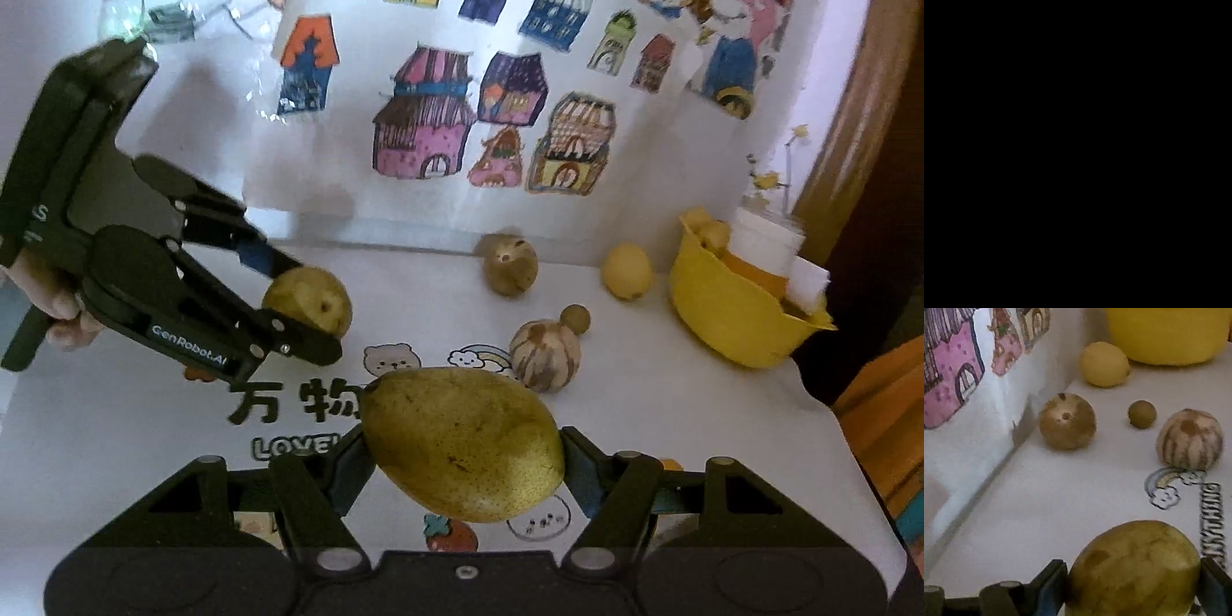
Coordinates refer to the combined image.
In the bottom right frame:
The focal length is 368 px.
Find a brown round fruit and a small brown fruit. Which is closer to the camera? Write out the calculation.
Brown round fruit: at (1067, 421), depth ≈ 30.3 cm
Small brown fruit: at (1141, 413), depth ≈ 34.2 cm
Comparison: 30.3 < 34.2
Answer: brown round fruit
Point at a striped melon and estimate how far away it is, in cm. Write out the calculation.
Position in the image: (1190, 437)
Endpoints: (1159, 434), (1223, 446)
Span in the image = √((1223 − 1159)² + (446 − 434)²) = 65 px
Real span ≈ 5.0 cm
Distance = focal length × real span ÷ span in the image = 368 × 5.0 ÷ 65 = 28.3 cm
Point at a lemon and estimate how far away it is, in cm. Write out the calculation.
Position in the image: (1104, 364)
Endpoints: (1078, 365), (1129, 365)
Span in the image = 1129 − 1078 = 51 px
Real span ≈ 6.0 cm
Distance = focal length × real span ÷ span in the image = 368 × 6.0 ÷ 51 = 43.3 cm
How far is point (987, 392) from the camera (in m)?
0.247
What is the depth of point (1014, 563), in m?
0.212
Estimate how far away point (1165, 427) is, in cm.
28.2
